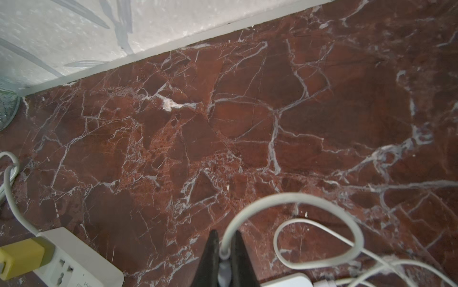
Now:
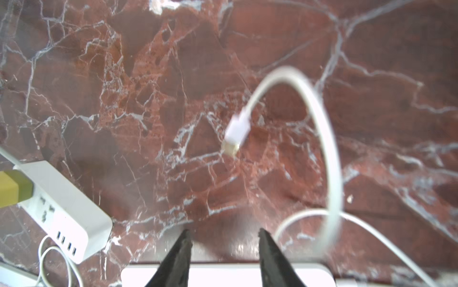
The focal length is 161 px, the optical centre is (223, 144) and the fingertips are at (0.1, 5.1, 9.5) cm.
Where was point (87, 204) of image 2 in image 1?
[102, 261]
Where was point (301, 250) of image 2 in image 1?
[284, 263]
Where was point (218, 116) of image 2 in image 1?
[212, 169]
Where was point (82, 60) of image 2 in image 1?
[110, 142]
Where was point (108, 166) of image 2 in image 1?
[123, 222]
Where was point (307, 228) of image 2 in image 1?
[284, 243]
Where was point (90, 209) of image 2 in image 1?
[104, 265]
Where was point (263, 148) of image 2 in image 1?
[244, 188]
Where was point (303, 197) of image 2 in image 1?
[277, 219]
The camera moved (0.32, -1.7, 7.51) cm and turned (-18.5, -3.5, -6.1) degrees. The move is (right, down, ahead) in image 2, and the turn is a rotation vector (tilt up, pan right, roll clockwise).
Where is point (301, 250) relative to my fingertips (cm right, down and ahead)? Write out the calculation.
In image 1: (284, 263)
Lens distortion: small
Corrected for the turn = (284, 263) rotated by (18.5, 3.5, 6.1) degrees = (276, 203)
Parallax in y = 203 - 250 = -47 px
Pixels from centre = 203 - 144 = 59 px
Depth = (focal length * move down - pixels from centre * move ahead) / parallax = (161 * (-1.7) - 59 * 7.51) / (-47) = (-273.7 - 443.09) / (-47) = -716.79 / (-47) = 15.3 cm
Right of the camera ≈ 7.5 cm
Down from the camera ≈ 9.4 cm
From the fingertips = (right, down, depth) - fingertips = (7.5, 9.4, 15.3) - (0.1, 5.1, 9.5) = (7.4, 4.3, 5.8) cm
Between the fingers? no
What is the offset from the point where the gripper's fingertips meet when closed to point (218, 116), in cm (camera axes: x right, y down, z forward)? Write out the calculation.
In image 1: (212, 169)
Lens distortion: small
Corrected for the turn = (212, 169) rotated by (18.5, 3.5, 6.1) degrees = (222, 116)
Parallax in x = 222 - 218 = 4 px, too small to triangulate
Estimated depth ≈ 16.2 cm
Right of the camera = (x - centre x) * depth / focal length = (218 - 223) * 16.2 / 161 = -0.5 cm
Down from the camera = (y - centre y) * depth / focal length = (116 - 144) * 16.2 / 161 = -2.8 cm
From the fingertips = (right, down, depth) - fingertips = (-0.5, -2.8, 16.2) - (0.1, 5.1, 9.5) = (-0.6, -7.9, 6.7) cm
Between the fingers? no
